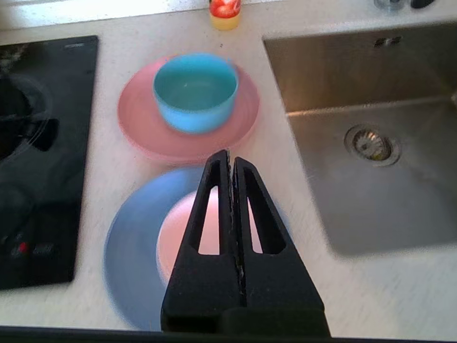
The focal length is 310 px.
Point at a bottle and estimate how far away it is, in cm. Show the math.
Location: (223, 22)
Edges: (210, 15), (239, 15)
Apparent size = 239 - 210 = 29 px
Physical size ≈ 5.6 cm
Depth = focal length × physical size / apparent size = 310 × 5.6 / 29 = 59.9 cm
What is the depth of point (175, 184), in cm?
41.0
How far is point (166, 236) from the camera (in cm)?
33.1
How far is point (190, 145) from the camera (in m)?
0.456
